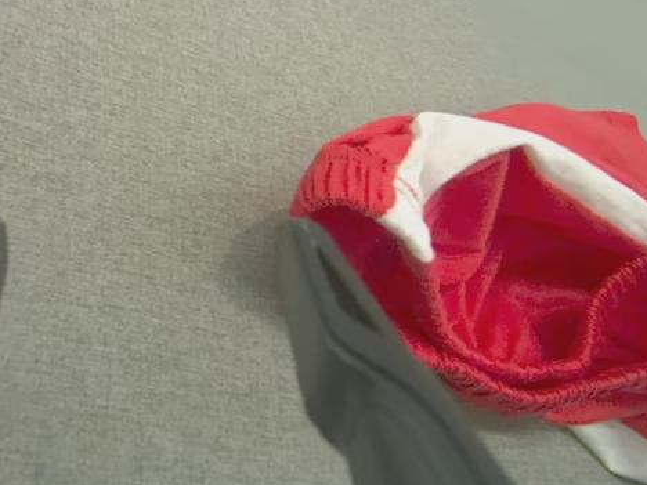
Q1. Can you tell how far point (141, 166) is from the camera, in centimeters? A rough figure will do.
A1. approx. 21 cm

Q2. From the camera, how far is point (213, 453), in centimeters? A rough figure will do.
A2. approx. 19 cm

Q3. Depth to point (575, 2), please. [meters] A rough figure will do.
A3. approx. 1.07 m

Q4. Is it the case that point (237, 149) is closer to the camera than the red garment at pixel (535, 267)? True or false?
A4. true

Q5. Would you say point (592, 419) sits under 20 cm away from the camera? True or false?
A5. false

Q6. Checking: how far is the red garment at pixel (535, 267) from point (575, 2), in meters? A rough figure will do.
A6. approx. 0.89 m

